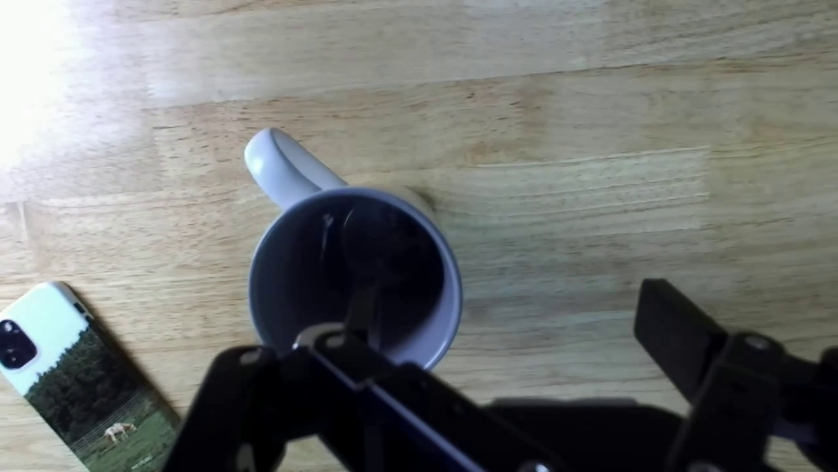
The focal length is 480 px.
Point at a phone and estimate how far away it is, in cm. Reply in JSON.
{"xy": [65, 364], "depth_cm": 32.7}
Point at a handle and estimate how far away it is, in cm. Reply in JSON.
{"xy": [292, 176], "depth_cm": 20.2}
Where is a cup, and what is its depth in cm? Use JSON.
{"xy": [298, 294], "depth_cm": 23.2}
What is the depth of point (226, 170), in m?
0.308
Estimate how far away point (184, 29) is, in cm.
29.2
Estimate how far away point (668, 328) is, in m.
0.140
